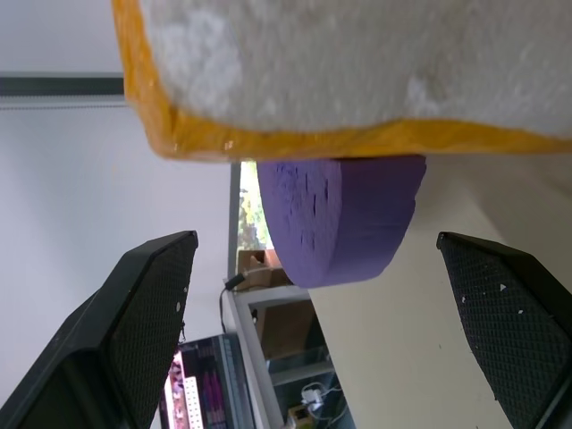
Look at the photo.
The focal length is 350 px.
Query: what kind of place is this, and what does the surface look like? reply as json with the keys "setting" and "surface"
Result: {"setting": "indoor room", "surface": "plain cream-coloured tabletop"}
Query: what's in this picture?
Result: a purple block with a curved side sits between two gripper fingers, with a rough grey slab with an orange edge partly in view above it.
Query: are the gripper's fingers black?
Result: yes, they're black
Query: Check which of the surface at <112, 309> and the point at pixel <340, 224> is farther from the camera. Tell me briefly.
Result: That would be the point at pixel <340, 224>.
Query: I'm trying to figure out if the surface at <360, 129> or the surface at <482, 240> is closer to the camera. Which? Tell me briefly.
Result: The surface at <360, 129>, it seems.
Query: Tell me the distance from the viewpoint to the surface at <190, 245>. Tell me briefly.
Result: It's 9.6 centimetres away.
